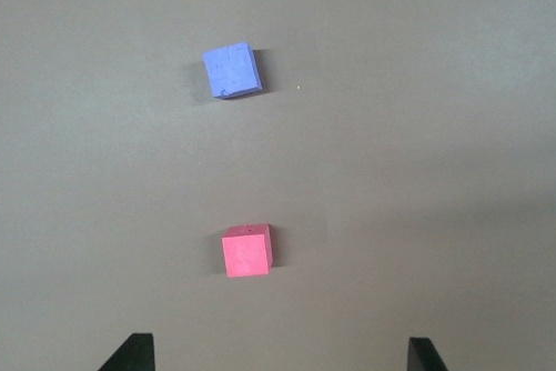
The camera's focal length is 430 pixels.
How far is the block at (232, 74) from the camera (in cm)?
54.2
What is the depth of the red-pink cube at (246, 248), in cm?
64.1
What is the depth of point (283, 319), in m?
0.688
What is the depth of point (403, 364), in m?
0.700
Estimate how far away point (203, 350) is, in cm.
70.0
